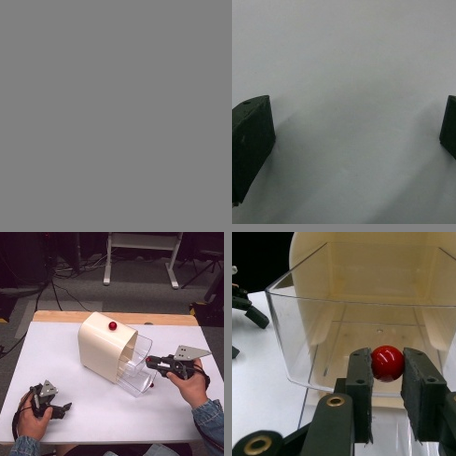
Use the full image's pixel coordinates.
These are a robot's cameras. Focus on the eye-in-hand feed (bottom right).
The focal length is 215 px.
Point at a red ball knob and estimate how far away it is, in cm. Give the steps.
Pixel: (387, 364)
Edge pixels: (387, 345), (387, 381)
Span in pixels = 381 - 345 = 36 px
Actual span: about 1.8 cm
Distance = focal length * actual span / span in pixels = 215 * 1.8 / 36 = 10.8 cm
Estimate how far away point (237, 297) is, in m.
0.361
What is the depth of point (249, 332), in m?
0.380
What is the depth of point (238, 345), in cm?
34.8
